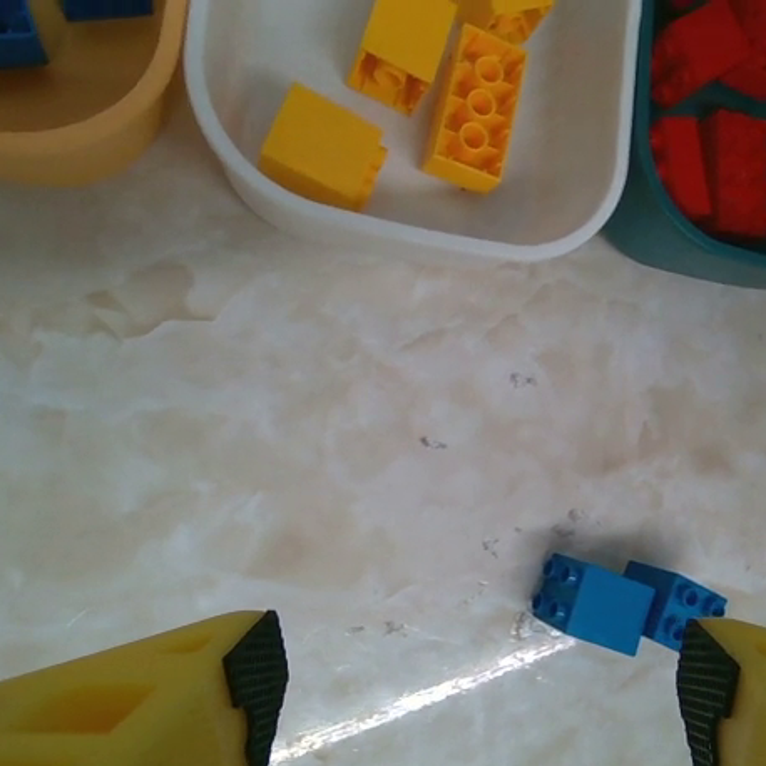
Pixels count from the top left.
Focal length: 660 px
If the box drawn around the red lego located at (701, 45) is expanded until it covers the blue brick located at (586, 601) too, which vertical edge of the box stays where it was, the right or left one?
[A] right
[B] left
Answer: A
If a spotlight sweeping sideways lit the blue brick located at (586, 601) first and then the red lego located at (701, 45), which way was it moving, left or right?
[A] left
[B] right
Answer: B
